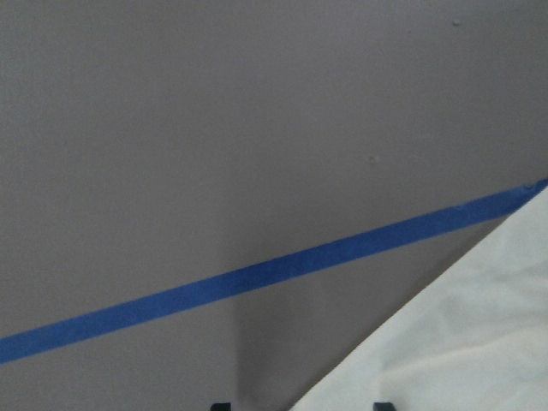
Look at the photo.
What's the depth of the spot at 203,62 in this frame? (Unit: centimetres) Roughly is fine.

Depth: 17 cm.

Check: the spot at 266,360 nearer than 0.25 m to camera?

Yes

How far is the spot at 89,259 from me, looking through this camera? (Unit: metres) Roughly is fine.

0.16 m or so.

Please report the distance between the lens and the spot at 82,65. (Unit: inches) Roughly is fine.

Roughly 7 in from the viewpoint.

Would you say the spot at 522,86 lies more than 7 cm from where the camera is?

Yes

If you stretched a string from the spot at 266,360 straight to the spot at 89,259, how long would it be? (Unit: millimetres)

It's about 84 mm.

